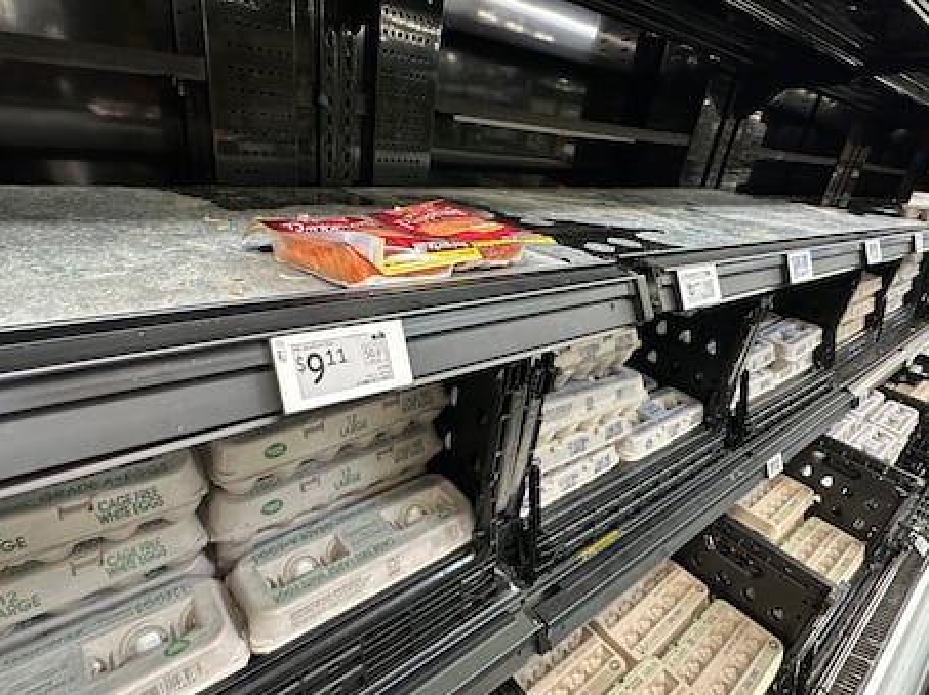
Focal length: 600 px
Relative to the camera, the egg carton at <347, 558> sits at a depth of 58 cm.
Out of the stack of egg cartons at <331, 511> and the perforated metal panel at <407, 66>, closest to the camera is the stack of egg cartons.
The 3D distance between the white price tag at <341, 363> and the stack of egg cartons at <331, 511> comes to 30 cm.
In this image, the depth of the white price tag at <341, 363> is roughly 38 cm.
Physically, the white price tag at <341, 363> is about 8 cm in length.
